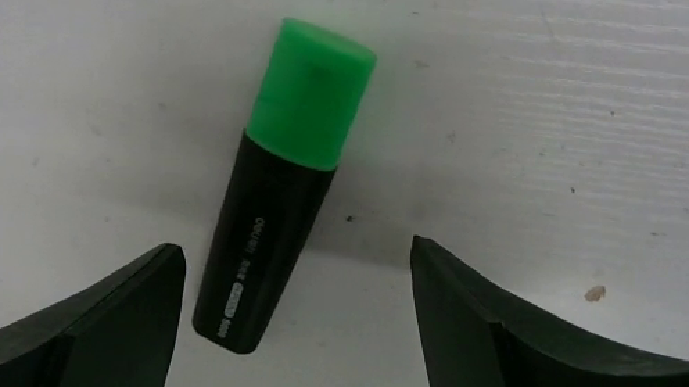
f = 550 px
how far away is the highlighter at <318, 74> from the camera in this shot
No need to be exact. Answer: That's 14 cm.
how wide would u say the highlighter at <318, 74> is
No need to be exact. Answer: I'd say 3 cm.
